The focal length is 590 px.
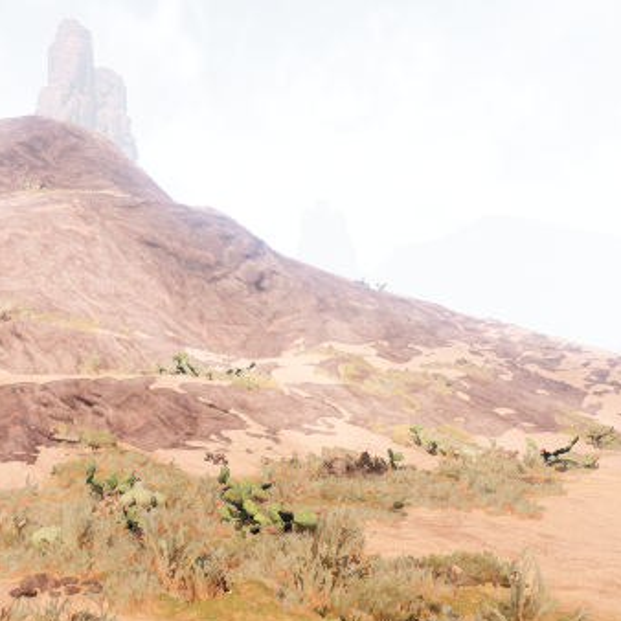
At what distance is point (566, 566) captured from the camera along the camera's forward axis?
4.99m

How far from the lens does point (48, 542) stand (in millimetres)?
4599

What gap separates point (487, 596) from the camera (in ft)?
13.7

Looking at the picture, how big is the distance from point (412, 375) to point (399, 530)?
12.0 m

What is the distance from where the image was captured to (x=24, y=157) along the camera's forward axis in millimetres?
32866

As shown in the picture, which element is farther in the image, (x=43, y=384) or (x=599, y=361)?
(x=599, y=361)

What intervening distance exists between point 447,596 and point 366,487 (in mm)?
4673

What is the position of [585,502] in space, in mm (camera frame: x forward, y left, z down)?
(7927, -3300, 2374)

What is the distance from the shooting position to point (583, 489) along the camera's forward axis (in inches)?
351

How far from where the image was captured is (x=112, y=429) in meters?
9.67

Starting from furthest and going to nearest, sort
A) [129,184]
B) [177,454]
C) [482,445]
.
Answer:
[129,184]
[482,445]
[177,454]

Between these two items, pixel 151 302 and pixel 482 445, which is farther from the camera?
pixel 151 302

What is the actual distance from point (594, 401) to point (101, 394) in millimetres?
16555

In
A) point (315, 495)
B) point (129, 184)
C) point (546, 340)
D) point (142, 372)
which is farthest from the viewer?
point (129, 184)

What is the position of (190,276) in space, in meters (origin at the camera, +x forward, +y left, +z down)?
(22.13, 4.71, -1.29)

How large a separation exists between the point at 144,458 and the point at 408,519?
14.1ft

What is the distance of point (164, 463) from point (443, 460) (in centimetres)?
514

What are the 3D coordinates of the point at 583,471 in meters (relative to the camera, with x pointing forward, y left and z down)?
(10.79, -4.47, 2.71)

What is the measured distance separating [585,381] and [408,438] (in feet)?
39.1

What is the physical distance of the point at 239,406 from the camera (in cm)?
1190

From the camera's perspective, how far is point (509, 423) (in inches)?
661

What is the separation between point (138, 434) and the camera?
979 cm
